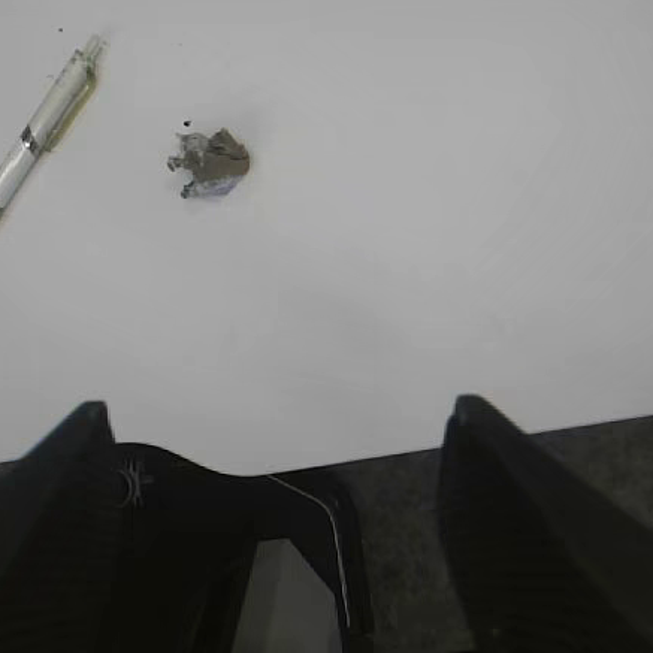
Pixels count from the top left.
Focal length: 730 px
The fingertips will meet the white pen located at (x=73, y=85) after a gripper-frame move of 9.2 cm to the left, 0.5 cm up and 26.4 cm forward.
